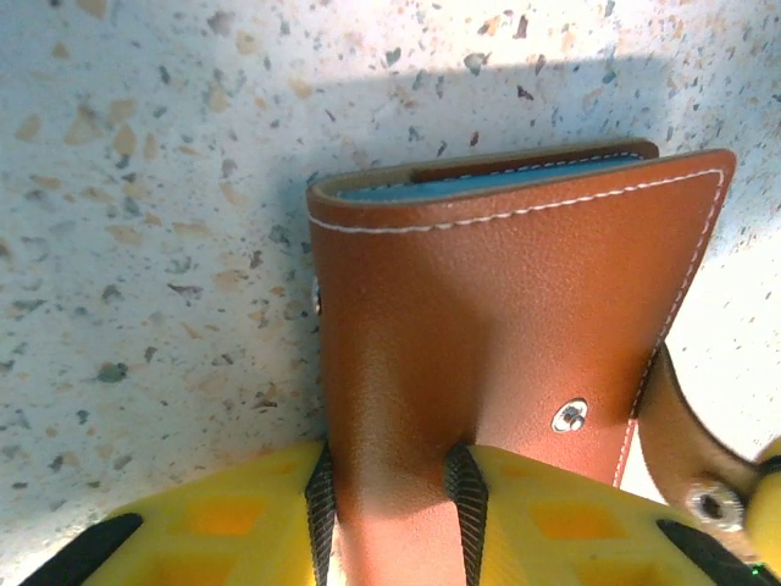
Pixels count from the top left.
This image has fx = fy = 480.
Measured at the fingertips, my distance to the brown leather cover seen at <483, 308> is 3.9 centimetres.
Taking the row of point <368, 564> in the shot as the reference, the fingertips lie above it.
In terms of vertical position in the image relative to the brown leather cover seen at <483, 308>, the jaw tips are further down.
